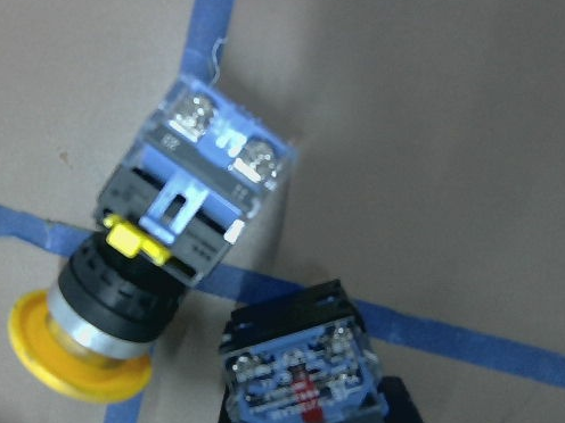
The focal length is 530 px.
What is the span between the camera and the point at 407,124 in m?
0.142

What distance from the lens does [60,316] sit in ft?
0.394

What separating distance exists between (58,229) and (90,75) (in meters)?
0.044

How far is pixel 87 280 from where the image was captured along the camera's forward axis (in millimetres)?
118

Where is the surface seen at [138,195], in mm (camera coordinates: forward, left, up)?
(111, 30, 3)

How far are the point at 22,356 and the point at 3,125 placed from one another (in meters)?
0.065

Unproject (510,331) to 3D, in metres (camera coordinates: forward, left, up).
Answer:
(0.152, -0.065, -0.035)

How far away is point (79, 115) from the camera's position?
144mm

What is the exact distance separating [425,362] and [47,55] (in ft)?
0.449

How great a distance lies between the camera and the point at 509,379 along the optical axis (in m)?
0.155

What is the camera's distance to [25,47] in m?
0.141

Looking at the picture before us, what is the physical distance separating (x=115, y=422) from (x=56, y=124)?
0.301 feet

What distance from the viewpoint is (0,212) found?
150mm

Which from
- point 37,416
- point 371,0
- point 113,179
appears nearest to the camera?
point 113,179

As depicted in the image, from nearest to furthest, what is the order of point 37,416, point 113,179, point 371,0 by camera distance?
point 113,179 < point 371,0 < point 37,416

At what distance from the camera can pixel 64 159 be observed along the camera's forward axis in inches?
5.77

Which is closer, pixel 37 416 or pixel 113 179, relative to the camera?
pixel 113 179

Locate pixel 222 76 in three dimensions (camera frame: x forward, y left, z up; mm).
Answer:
(141, 16, 36)

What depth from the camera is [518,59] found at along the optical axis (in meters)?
0.138

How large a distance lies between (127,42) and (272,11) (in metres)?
0.039

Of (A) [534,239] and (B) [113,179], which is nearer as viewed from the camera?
(B) [113,179]

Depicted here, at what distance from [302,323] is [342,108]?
0.058 m
